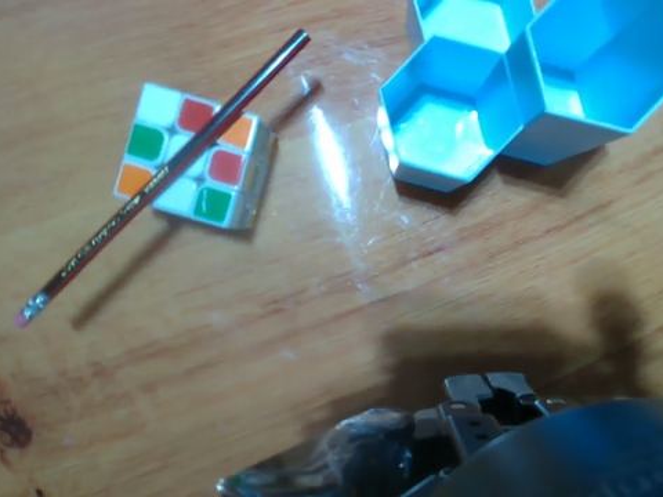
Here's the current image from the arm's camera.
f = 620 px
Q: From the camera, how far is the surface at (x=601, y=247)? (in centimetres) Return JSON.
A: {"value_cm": 33.8}
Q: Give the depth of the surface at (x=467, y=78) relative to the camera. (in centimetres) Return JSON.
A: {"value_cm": 30.5}
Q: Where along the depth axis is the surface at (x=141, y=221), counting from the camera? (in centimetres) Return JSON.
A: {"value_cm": 35.3}
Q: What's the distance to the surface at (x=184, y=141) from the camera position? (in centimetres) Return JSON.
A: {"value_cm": 29.4}
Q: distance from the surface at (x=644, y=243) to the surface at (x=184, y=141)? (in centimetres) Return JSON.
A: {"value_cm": 24.9}
